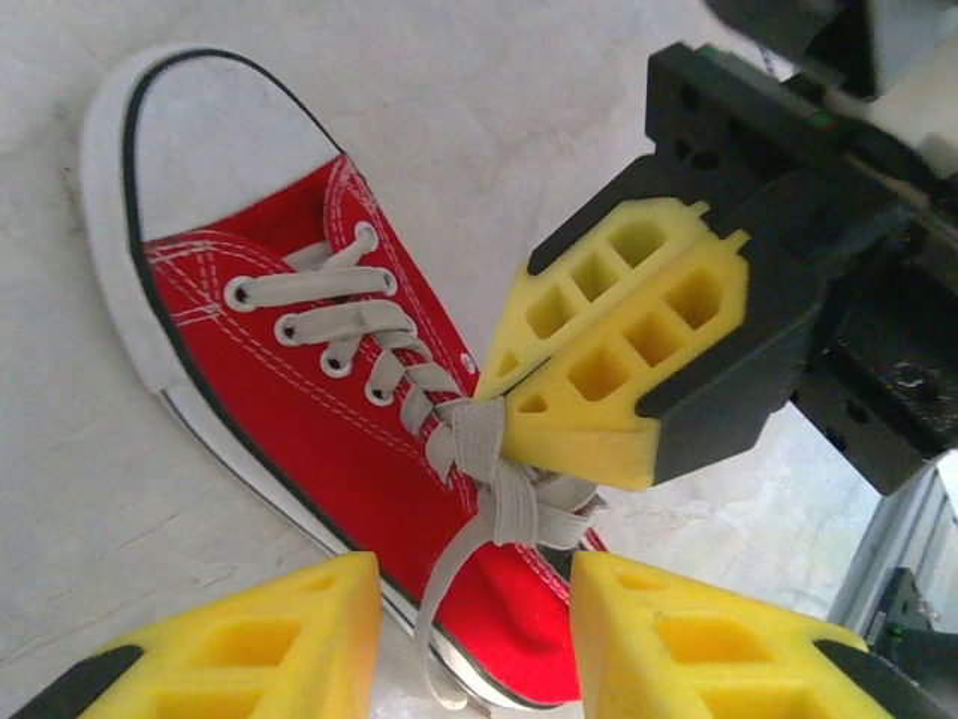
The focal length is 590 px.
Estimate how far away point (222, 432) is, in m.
0.16
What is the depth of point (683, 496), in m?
0.33
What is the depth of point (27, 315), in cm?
15.9
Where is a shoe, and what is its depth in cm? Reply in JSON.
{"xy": [274, 310], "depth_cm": 16.6}
